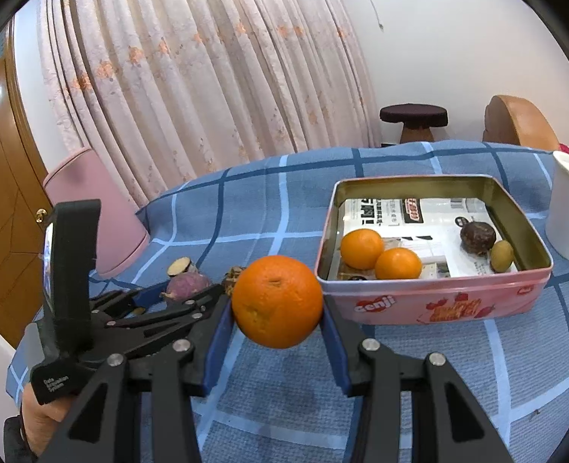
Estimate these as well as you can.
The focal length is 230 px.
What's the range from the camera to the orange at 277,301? 0.095 m
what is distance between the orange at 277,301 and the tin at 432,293 0.103 m
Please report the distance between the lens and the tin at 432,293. 0.123 m
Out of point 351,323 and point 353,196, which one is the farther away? Point 353,196
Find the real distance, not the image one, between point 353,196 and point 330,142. 1.639 m
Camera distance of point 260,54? 1.102 m
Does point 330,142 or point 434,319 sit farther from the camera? Point 330,142
